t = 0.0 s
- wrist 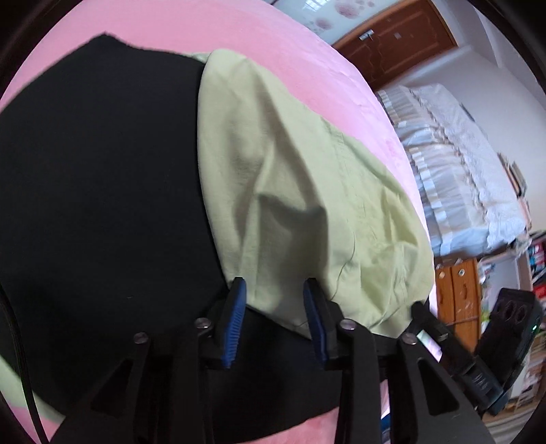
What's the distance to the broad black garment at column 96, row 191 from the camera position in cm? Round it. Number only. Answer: 8
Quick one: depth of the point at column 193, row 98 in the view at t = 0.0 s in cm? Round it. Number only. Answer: 14
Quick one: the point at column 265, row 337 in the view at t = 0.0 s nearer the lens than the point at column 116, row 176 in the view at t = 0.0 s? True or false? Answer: False
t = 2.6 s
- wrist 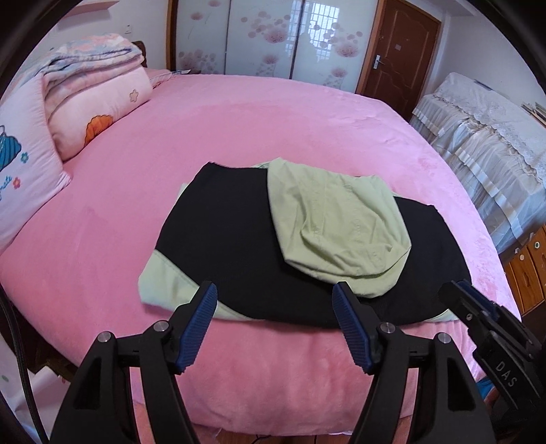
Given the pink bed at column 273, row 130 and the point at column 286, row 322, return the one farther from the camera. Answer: pink bed at column 273, row 130
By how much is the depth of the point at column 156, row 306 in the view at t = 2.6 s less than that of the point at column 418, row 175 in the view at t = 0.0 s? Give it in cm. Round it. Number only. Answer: 82
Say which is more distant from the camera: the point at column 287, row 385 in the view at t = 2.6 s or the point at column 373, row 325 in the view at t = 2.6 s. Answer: point at column 287, row 385 in the view at t = 2.6 s
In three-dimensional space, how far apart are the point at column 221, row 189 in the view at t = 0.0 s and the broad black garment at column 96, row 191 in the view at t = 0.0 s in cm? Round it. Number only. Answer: 8
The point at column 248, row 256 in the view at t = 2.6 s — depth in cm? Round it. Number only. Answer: 32
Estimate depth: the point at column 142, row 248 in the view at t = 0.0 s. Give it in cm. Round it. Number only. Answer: 9
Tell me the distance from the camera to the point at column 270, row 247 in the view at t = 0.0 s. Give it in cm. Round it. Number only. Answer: 12
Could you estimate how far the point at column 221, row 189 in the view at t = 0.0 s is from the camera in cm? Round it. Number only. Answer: 12
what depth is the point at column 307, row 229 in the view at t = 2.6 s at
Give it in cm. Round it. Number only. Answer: 34
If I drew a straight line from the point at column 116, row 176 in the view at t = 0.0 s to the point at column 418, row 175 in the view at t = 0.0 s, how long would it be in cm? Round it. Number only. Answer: 148
